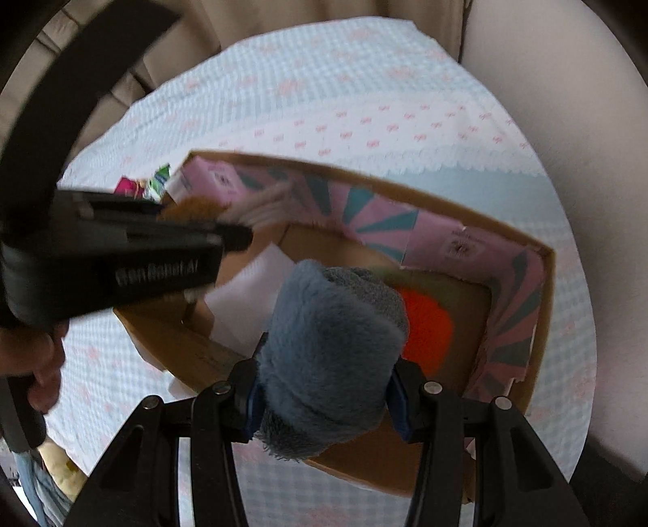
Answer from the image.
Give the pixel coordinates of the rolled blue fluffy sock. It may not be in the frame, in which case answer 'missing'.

(332, 345)

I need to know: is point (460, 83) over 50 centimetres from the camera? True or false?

false

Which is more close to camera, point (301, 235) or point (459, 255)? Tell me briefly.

Going with point (459, 255).

